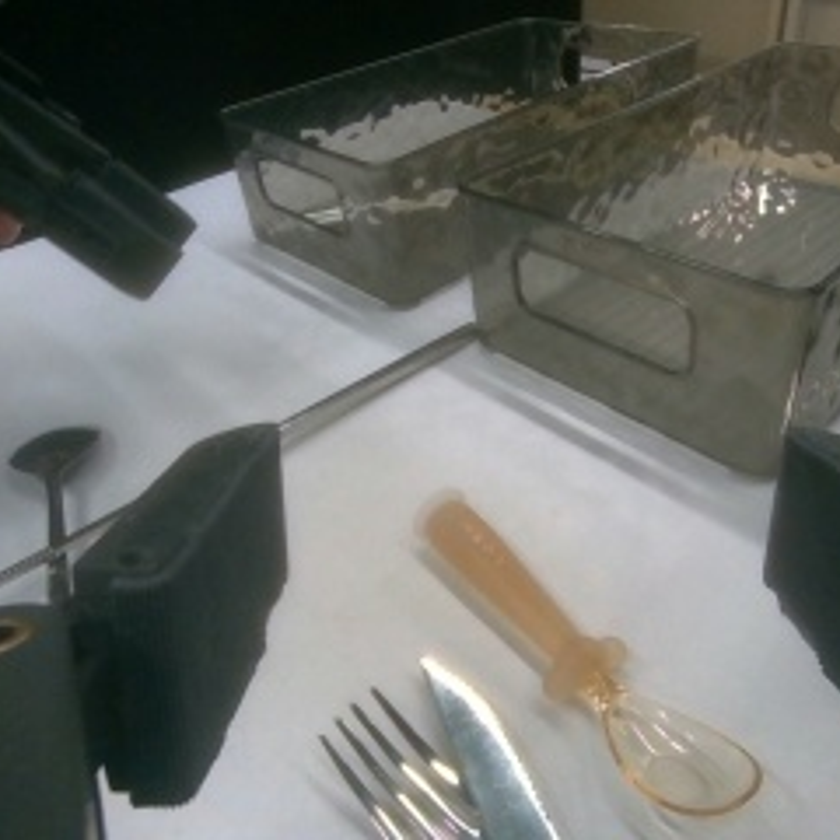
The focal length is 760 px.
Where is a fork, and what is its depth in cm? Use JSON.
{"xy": [418, 810], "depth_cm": 18.9}
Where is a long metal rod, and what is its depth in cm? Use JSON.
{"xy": [449, 341], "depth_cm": 35.7}
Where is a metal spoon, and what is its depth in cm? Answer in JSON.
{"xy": [54, 449], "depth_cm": 32.0}
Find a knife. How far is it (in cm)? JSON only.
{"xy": [498, 778], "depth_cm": 19.0}
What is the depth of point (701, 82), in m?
0.397
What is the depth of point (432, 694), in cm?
21.5
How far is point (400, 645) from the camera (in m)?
0.229
